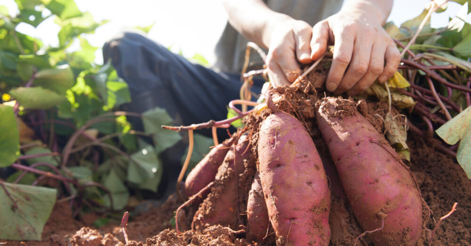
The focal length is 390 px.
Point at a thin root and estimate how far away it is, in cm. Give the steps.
Location: (185, 163)
Edge pixels: (178, 197), (192, 130)
Size in pixels = √((192 - 178)² + (197 - 130)²) = 68 px
Real size ≈ 10.3 cm
Distance from the camera = focal length × real size / size in pixels = 390 × 10.3 / 68 = 59.1 cm
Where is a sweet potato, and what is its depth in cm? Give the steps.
Location: (228, 189)
Edge pixels: (201, 230), (248, 140)
Size in pixels = √((248 - 201)² + (230 - 140)²) = 102 px
Real size ≈ 13.7 cm
Distance from the camera = focal length × real size / size in pixels = 390 × 13.7 / 102 = 52.4 cm
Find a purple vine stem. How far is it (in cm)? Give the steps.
Location: (209, 123)
Edge pixels: (163, 128), (255, 109)
Size in pixels = √((255 - 163)² + (128 - 109)²) = 94 px
Real size ≈ 12.9 cm
Distance from the camera = focal length × real size / size in pixels = 390 × 12.9 / 94 = 53.5 cm
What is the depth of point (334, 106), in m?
0.485
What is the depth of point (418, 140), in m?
0.567
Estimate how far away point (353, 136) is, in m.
0.464
